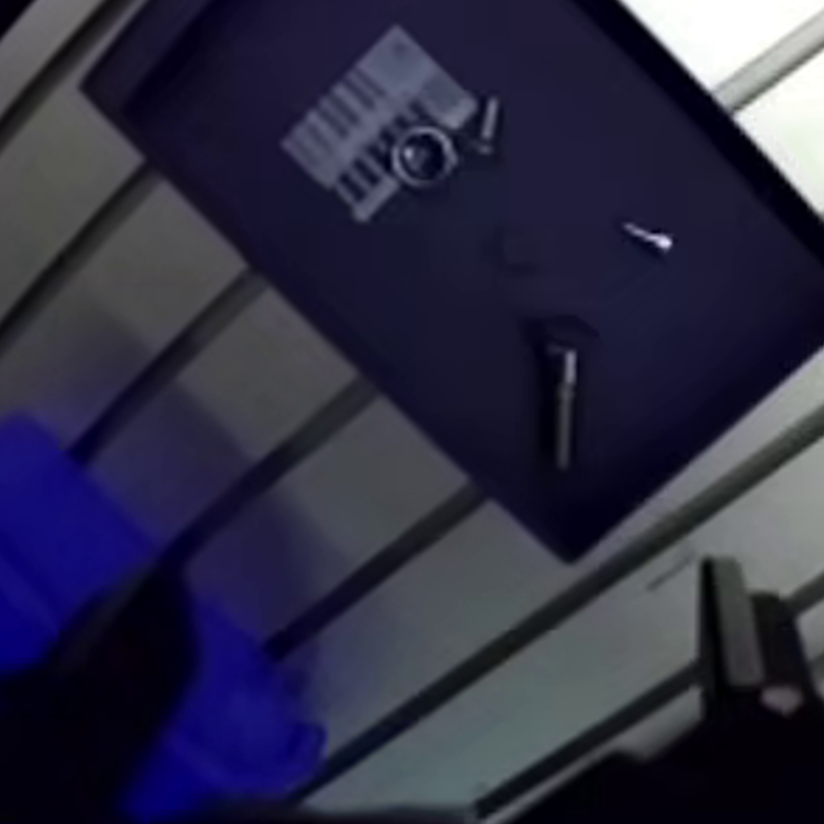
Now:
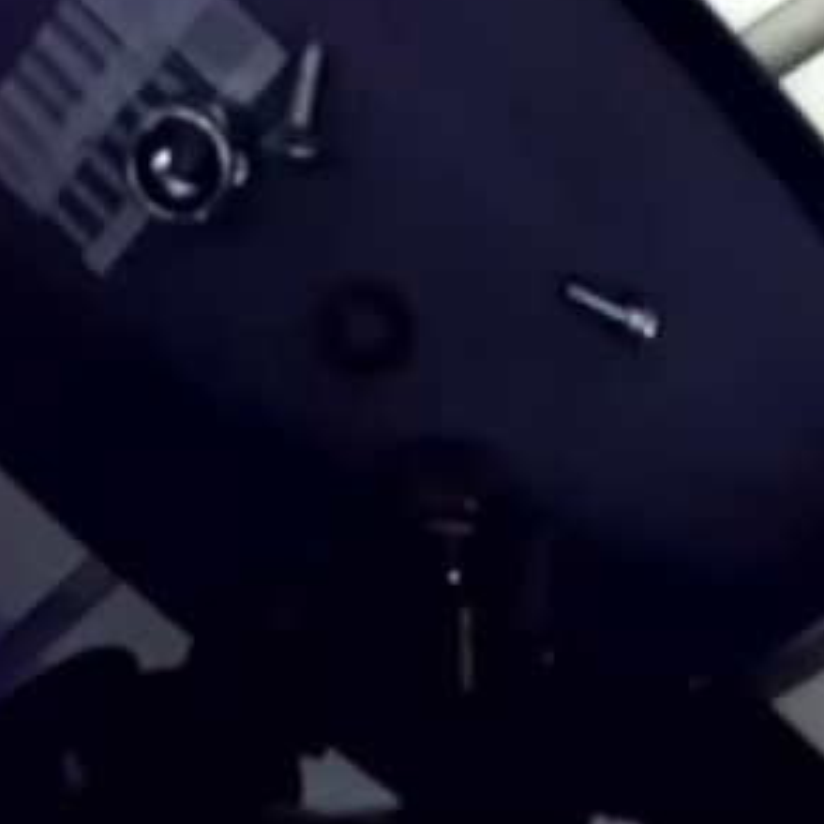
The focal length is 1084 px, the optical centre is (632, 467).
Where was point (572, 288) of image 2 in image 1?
[626, 224]
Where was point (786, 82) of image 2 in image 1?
[734, 118]
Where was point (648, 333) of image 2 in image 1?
[666, 247]
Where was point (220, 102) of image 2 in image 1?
[440, 127]
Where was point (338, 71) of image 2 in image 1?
[505, 112]
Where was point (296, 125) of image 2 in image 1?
[485, 137]
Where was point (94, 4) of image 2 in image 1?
[369, 73]
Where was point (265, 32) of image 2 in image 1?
[466, 92]
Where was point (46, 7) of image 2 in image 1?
[339, 74]
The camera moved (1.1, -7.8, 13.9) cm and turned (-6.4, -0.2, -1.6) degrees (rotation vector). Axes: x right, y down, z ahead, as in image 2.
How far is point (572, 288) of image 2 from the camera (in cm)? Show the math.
Same point in image 1: (626, 224)
Lens distortion: small
Without the rotation = (626, 224) rotated by (6.4, 0.2, 1.6) degrees = (638, 93)
Parallax in y = 93 − 288 = -195 px
Pixels from centre = 93 − 467 = -374 px
Depth = (focal length × move down − pixels from centre × move ahead) ÷ parallax = (1084 × (-7.8) − (-374) × 13.9) ÷ (-195) = (-8455.2 − (-5198.6)) ÷ (-195) = -3256.6 ÷ (-195) = 16.7 cm
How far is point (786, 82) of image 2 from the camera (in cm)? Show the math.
Same point in image 1: (734, 118)
Lens distortion: too large to triangulate
Depth ≈ 15.8 cm
